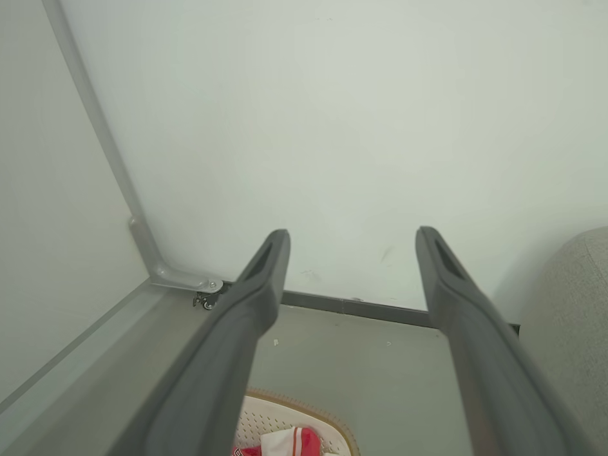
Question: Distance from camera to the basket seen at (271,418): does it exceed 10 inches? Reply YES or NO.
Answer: YES

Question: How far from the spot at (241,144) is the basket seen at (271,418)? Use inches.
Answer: The distance is about 18.7 inches.

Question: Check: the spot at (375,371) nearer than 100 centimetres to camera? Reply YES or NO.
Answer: YES

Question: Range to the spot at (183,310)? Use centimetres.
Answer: Approximately 87.2 centimetres.

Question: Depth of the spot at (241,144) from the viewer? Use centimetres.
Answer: It's about 62.7 centimetres away.

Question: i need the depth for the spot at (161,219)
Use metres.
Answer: The camera is 0.828 metres from the spot at (161,219).

